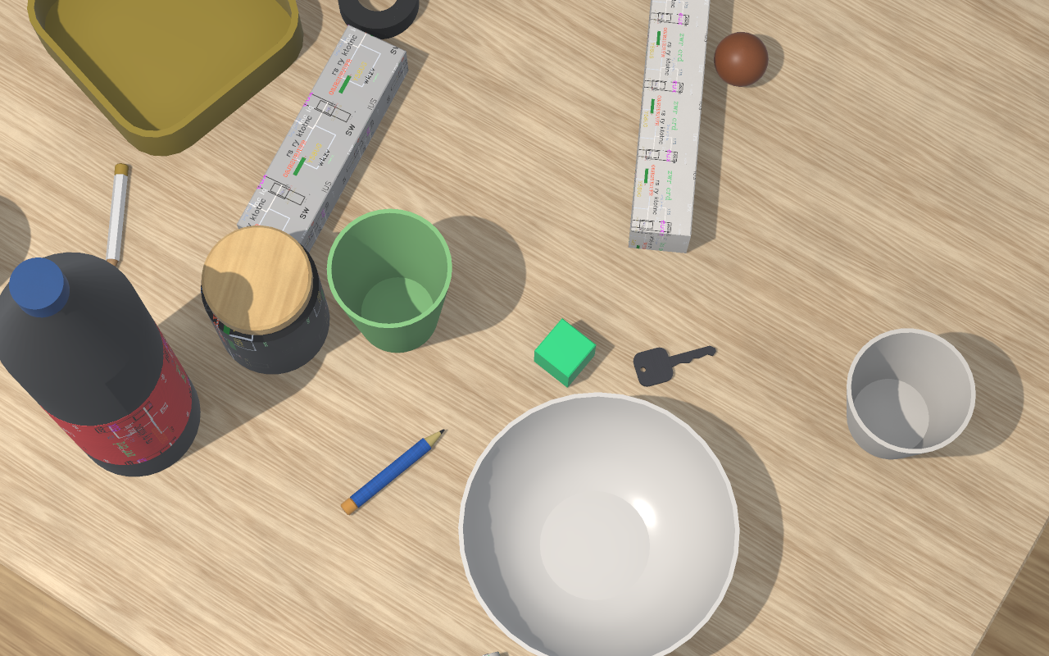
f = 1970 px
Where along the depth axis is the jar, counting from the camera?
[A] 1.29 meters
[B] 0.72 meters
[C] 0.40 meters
[A]
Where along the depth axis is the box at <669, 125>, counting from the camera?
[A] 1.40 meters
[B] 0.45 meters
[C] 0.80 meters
[A]
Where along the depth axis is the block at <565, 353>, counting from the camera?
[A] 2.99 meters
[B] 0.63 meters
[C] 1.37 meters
[C]
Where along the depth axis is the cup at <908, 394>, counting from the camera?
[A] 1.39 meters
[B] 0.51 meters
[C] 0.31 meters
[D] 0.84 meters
[A]
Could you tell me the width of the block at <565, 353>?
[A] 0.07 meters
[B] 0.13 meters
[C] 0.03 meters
[C]
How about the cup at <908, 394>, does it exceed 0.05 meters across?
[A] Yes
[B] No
[A]
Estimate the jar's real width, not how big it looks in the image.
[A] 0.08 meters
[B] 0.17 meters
[A]
